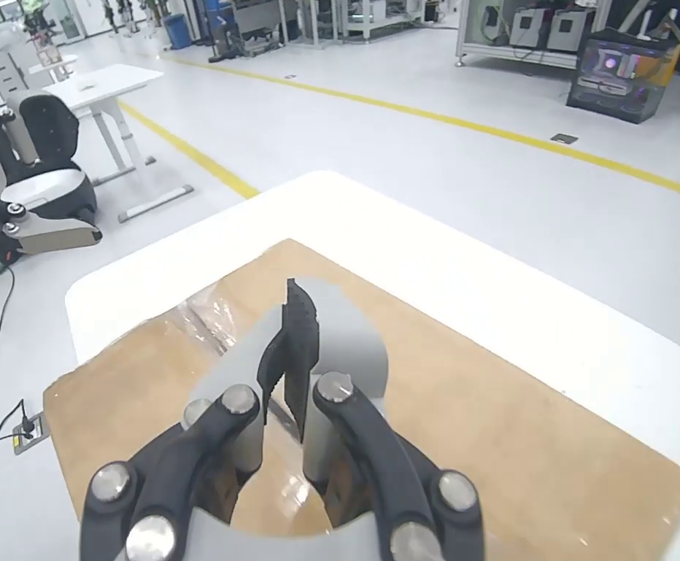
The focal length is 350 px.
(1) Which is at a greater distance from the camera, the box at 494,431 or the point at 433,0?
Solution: The point at 433,0
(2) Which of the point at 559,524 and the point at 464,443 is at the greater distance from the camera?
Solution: The point at 464,443
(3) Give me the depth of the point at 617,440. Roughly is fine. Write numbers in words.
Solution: Eighteen centimetres
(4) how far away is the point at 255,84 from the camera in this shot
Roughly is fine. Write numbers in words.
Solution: Three hundred sixty-one centimetres
